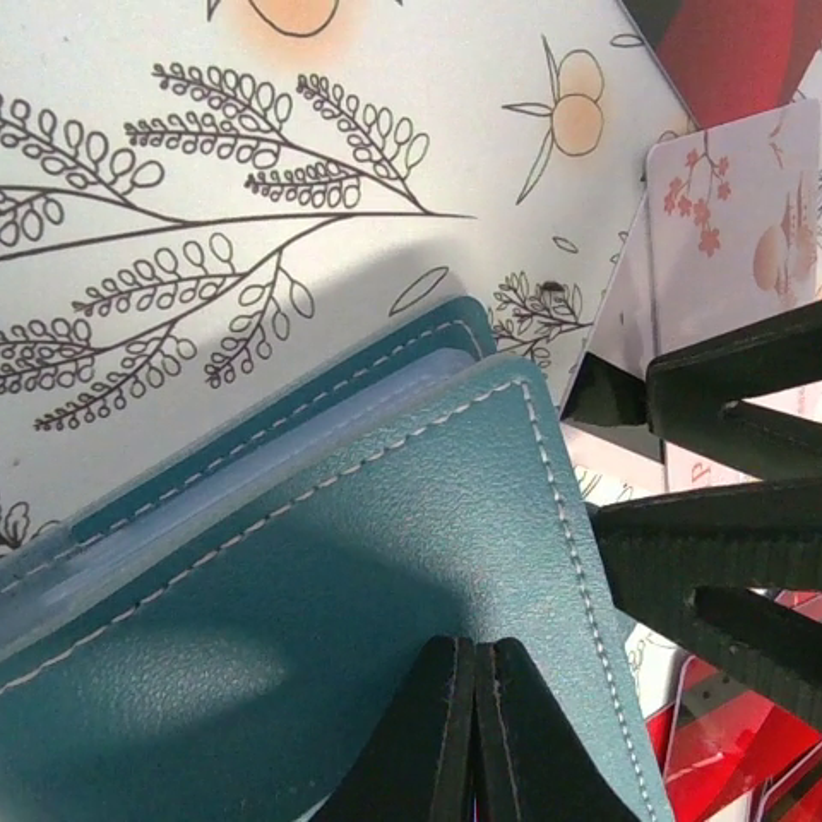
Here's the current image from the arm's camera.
With respect to the fingers, the pale VIP card at 733,175 is located on the right.
The TCP must translate sideways to align with the card holder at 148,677, by 33 mm to the left.
The end-effector-frame vertical offset from the gripper line to the pale VIP card at 733,175 comes out to 53 mm up.
The forward offset of the pale VIP card at 733,175 from the gripper's fingertips along the gripper's pointing direction is 71 mm.
